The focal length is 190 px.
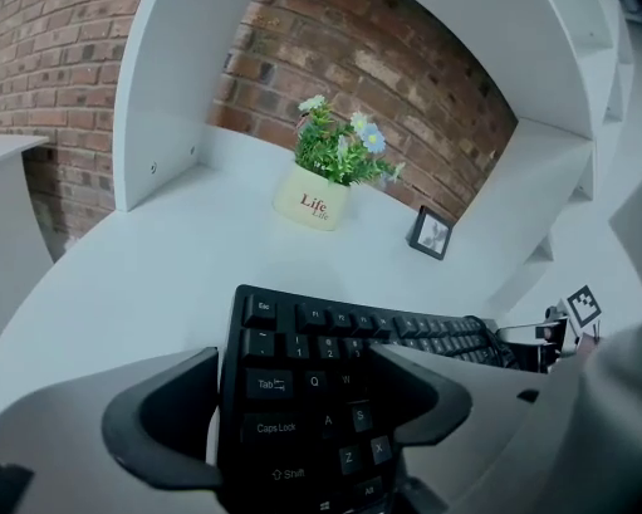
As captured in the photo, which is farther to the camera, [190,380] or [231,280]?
[231,280]

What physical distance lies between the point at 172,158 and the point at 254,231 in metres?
0.158

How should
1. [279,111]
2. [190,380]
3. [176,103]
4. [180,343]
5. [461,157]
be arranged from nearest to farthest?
[190,380] → [180,343] → [176,103] → [279,111] → [461,157]

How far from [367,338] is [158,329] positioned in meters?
0.139

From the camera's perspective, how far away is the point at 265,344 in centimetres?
9.7

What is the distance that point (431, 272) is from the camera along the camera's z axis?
1.329 feet

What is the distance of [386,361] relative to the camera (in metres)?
0.093

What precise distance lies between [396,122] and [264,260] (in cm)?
44.4

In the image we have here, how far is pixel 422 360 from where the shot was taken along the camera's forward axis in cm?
8.4

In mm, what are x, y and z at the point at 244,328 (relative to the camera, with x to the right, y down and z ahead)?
(-44, 43, 102)

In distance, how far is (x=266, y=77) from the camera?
27.7 cm

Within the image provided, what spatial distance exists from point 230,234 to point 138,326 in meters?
0.129

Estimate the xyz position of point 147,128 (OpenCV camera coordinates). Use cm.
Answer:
(-16.2, -12.5, 11.5)

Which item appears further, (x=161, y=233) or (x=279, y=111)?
(x=279, y=111)

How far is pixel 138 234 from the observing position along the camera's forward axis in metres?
0.127

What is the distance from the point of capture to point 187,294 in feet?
0.387

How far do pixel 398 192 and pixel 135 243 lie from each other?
56.5cm

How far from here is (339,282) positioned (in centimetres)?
21.8

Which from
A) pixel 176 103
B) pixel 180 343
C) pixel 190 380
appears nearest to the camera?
pixel 190 380

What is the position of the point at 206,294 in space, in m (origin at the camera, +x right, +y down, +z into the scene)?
(-0.086, 0.029, 0.126)

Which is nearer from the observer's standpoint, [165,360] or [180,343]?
[165,360]

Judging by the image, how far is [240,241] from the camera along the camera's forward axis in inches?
7.45

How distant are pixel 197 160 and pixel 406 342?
1.349ft
